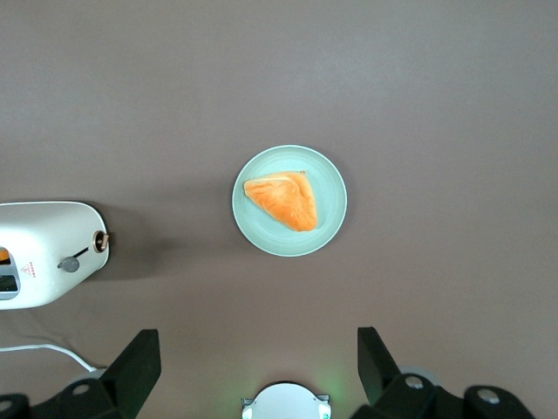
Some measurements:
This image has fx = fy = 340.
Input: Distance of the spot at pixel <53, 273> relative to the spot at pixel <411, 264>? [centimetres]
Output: 59.6 centimetres.
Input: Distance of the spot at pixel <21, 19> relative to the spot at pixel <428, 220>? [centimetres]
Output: 76.4 centimetres.
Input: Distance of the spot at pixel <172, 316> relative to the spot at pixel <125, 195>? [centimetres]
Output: 25.5 centimetres.
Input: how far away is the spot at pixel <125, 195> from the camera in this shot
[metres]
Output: 0.608 metres.
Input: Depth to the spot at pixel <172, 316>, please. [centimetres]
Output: 66.9 centimetres.
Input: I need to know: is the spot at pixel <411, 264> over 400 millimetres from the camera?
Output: Yes.
